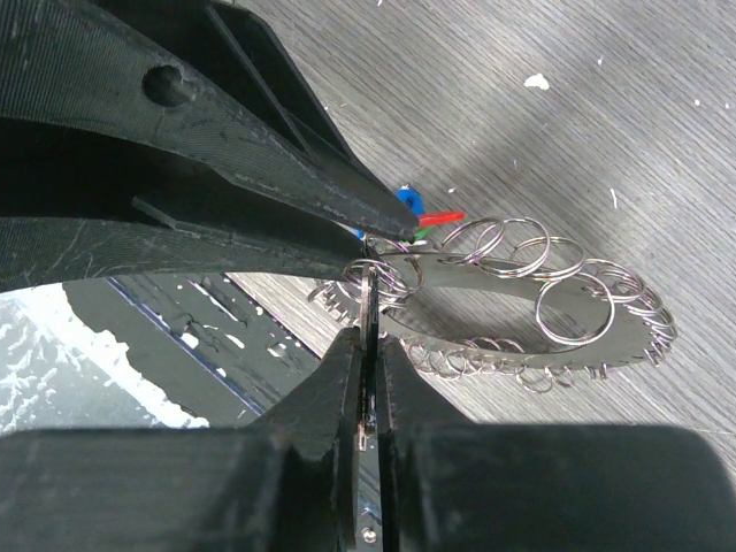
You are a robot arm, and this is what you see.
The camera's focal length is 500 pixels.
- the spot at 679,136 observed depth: 0.22 m
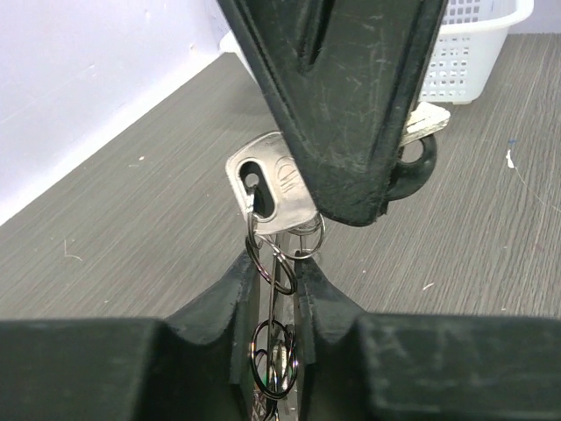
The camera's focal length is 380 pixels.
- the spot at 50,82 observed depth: 0.55 m
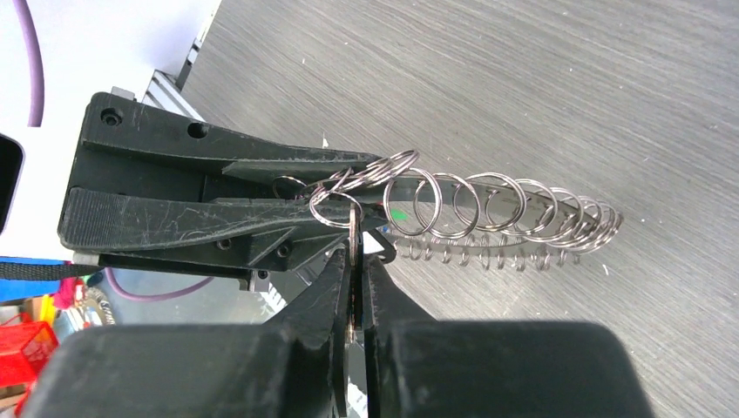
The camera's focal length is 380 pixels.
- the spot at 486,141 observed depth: 0.38 m
